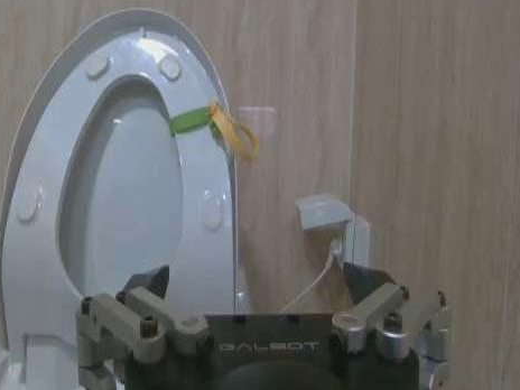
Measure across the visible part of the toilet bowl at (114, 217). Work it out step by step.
Real size ≈ 37.7 cm
Edge pixels: (0, 217), (234, 217)
Apparent size = 234 − 0 = 234 px
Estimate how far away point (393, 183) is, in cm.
68.3
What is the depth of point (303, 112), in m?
0.91
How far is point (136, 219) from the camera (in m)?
0.64
